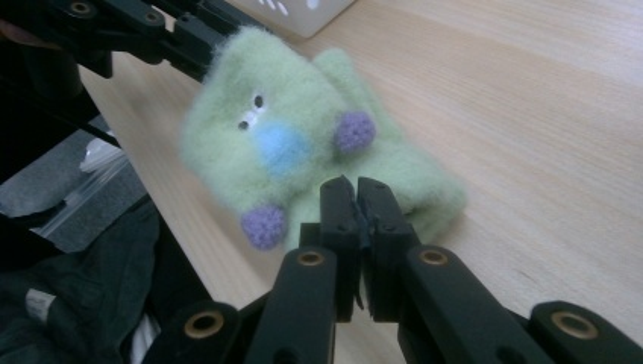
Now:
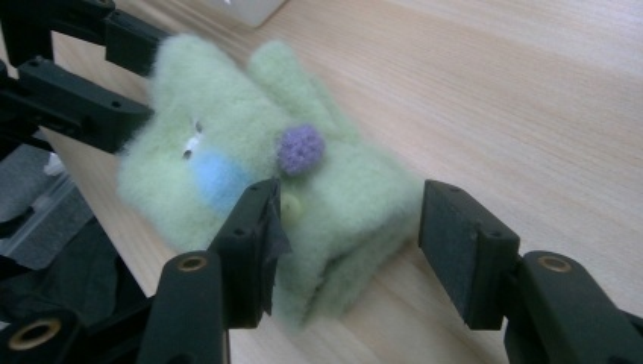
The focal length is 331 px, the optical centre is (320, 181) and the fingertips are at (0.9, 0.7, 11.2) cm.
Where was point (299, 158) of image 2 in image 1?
[354, 137]
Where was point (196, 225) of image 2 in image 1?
[250, 185]
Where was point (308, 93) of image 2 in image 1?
[359, 95]
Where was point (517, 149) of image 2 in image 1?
[553, 155]
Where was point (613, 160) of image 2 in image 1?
out of view
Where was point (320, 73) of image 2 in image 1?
[367, 80]
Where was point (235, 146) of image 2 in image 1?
[300, 117]
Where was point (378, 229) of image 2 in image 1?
[414, 206]
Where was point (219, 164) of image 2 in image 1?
[281, 132]
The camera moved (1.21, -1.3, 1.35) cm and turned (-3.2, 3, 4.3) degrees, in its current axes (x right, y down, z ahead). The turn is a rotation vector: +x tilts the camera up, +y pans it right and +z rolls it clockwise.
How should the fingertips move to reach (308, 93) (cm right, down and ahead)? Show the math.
Same point in image 1: (359, 95)
Lens distortion: small
Without the rotation = (359, 95) rotated by (3.2, -3, -4.3) degrees = (335, 73)
Shift in x = 335 − 308 = 27 px
Pixels from centre = 335 − 320 = 15 px
Depth = (focal length × move right − pixels from centre × move ahead) ÷ shift = (331 × 1.21 − 15 × 1.35) ÷ 27 = (400.51 − 20.25) ÷ 27 = 380.26 ÷ 27 = 14.1 cm
Right of the camera = (x − centre x) × depth ÷ focal length = (308 − 320) × 14.1 ÷ 331 = -0.5 cm
Down from the camera = (y − centre y) × depth ÷ focal length = (93 − 181) × 14.1 ÷ 331 = -3.7 cm
Offset = (right, down, depth) − fingertips = (-0.5, -3.7, 14.1) − (0.9, 0.7, 11.2) = (-1.4, -4.4, 2.9) cm
Would closing now pinch that exact spot? no
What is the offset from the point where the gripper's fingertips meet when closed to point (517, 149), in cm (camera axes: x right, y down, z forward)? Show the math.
Same point in image 1: (553, 155)
Lens distortion: small
Without the rotation = (553, 155) rotated by (3.2, -3, -4.3) degrees = (526, 121)
Shift in y = 121 − 149 = -28 px
Pixels from centre = 121 − 181 = -60 px
Depth = (focal length × move down − pixels from centre × move ahead) ÷ shift = (331 × (-1.3) − (-60) × 1.35) ÷ (-28) = (-430.3 − (-81)) ÷ (-28) = -349.3 ÷ (-28) = 12.5 cm
Right of the camera = (x − centre x) × depth ÷ focal length = (517 − 320) × 12.5 ÷ 331 = 7.4 cm
Down from the camera = (y − centre y) × depth ÷ focal length = (149 − 181) × 12.5 ÷ 331 = -1.2 cm
Offset = (right, down, depth) − fingertips = (7.4, -1.2, 12.5) − (0.9, 0.7, 11.2) = (6.5, -1.9, 1.3) cm
Would closing now pinch that exact spot? no
